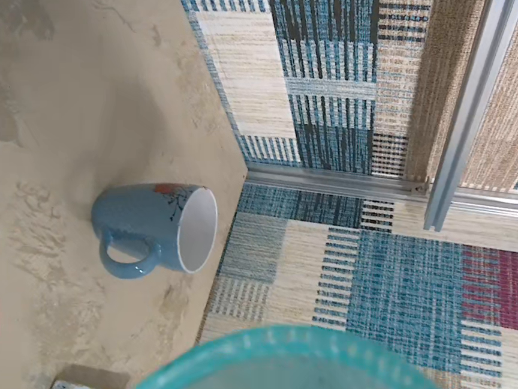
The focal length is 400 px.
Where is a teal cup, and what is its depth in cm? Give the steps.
Position in the image: (154, 222)
Edges: (151, 184), (159, 265)
Size in pixels = √((159 − 151)² + (265 − 184)²) = 81 px
Physical size ≈ 7.4 cm
Distance = focal length × physical size ÷ size in pixels = 400 × 7.4 ÷ 81 = 36.5 cm
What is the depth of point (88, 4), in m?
0.35
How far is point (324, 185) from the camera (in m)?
0.82
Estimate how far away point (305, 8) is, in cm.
51.8
